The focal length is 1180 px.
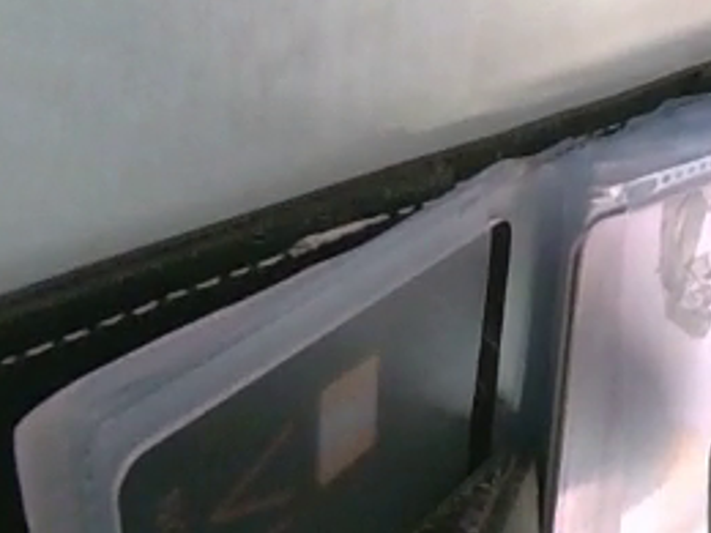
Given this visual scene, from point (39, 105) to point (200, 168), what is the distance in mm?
15

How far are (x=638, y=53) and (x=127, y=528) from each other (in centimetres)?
7.7

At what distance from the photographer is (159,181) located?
100mm

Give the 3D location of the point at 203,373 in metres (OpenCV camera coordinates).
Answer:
(-0.012, 0.009, 0.104)

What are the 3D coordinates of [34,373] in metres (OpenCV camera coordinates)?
(-0.023, 0.008, 0.095)

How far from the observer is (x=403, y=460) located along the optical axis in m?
0.125

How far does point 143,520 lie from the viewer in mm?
101

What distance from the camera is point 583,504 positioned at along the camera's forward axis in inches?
5.76

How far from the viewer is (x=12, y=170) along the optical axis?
9.1 cm

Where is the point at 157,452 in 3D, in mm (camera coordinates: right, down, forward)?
(-15, 15, 101)

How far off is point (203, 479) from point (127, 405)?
11mm

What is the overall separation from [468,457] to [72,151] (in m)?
0.060

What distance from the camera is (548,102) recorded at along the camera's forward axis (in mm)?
128

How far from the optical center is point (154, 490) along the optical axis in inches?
3.99

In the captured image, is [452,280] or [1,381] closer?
[1,381]

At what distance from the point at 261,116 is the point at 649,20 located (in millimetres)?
54

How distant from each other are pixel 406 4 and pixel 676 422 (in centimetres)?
7.4

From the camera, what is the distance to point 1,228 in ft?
0.303

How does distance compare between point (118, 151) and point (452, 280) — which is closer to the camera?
point (118, 151)

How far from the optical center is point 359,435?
0.119m
